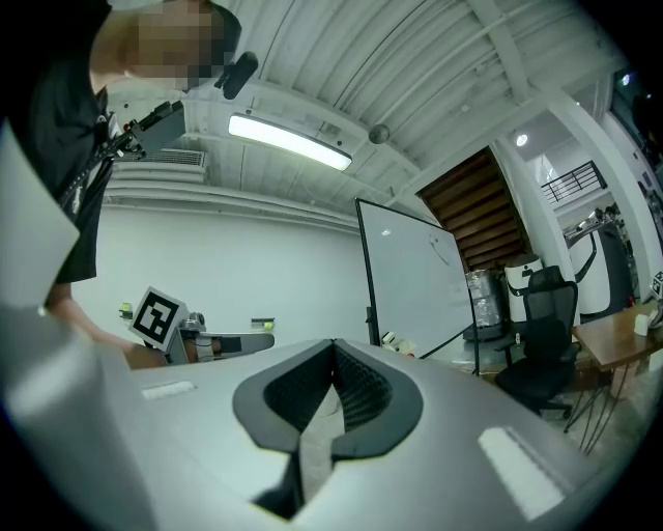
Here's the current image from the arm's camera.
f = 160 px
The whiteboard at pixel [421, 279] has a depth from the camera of 0.85 m.
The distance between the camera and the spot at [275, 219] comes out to 2.30 m.
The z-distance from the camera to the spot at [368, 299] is 2.76 m.
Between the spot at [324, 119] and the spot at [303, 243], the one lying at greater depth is the spot at [303, 243].
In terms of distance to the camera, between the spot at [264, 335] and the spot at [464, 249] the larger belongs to the spot at [464, 249].
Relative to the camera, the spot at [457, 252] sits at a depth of 1.22 m.
